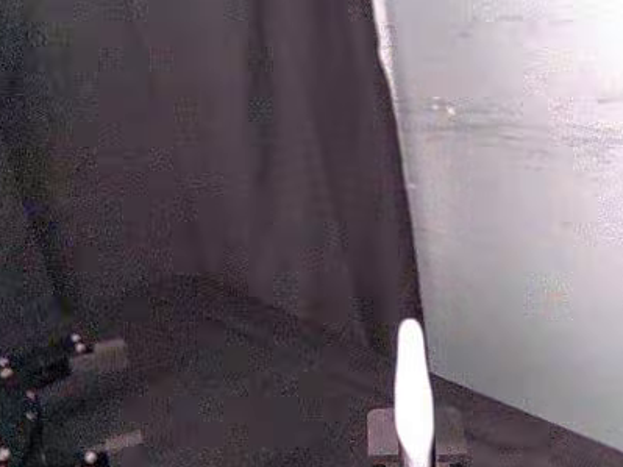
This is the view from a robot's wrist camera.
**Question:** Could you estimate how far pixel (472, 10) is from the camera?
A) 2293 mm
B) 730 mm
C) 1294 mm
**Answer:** B)

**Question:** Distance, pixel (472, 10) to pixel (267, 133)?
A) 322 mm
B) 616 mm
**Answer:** A)

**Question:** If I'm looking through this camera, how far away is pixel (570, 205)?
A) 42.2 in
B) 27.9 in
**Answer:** B)

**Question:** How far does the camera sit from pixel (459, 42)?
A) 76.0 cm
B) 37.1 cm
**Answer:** A)

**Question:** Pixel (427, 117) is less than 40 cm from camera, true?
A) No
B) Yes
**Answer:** A)

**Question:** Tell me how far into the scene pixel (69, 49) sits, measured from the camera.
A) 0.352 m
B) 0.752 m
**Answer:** B)

